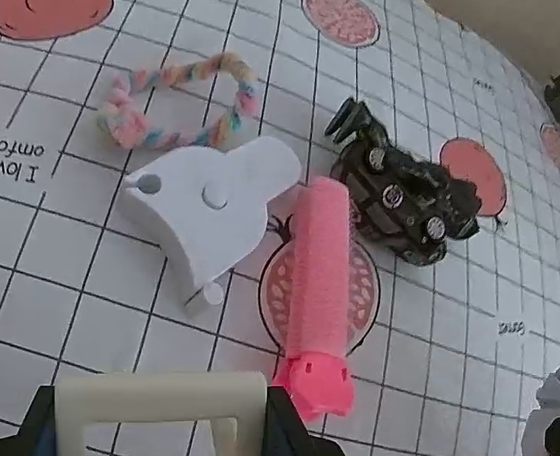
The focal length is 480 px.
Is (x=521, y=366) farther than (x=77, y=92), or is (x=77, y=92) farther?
(x=521, y=366)

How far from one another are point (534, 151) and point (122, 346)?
1.268ft

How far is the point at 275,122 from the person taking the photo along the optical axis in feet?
0.853

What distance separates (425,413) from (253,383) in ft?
0.521

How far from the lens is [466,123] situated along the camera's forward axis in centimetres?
34.9

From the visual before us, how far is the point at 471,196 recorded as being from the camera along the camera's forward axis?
0.265 m

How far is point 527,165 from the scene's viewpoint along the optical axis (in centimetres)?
37.3

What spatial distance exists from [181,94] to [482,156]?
0.231m

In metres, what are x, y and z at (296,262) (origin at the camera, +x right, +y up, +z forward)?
(0.008, -0.015, 0.213)

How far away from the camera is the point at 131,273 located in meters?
0.192

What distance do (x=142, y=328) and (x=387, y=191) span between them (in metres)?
0.133

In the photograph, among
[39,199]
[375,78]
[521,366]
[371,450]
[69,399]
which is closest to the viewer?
[69,399]

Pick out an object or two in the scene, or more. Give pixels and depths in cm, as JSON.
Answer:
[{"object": "pink foam roller", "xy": [319, 271], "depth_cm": 20.4}, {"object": "black toy car", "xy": [401, 193], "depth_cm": 23.4}, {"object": "cream rectangular plastic buckle", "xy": [160, 454], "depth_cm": 16.8}]

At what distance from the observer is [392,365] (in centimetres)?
23.2

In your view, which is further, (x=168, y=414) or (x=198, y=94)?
(x=198, y=94)

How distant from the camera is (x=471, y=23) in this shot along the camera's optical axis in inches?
19.14

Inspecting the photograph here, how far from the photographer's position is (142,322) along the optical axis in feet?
0.609

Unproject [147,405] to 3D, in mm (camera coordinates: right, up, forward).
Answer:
(-30, -41, 102)
